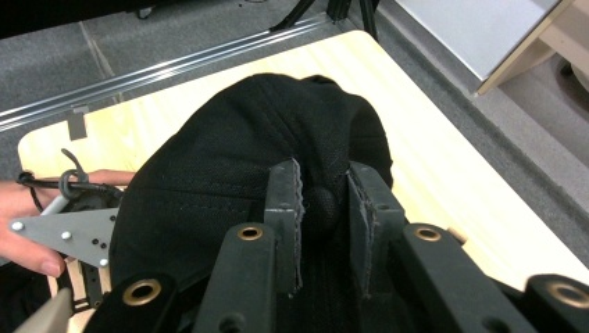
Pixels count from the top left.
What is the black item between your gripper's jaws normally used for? It looks like a cap, which is normally worn on the head, often to shade it from the sun.
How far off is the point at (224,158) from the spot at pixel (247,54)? About 53.2 inches.
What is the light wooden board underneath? The light wooden board is underneath a black cap.
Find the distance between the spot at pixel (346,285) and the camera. About 3.8 inches.
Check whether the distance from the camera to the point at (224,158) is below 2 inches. No.
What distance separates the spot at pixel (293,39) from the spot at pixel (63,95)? About 38.7 inches.
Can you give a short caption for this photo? A gripper closes on a black cap over a light wooden surface, with a person's hand at the left.
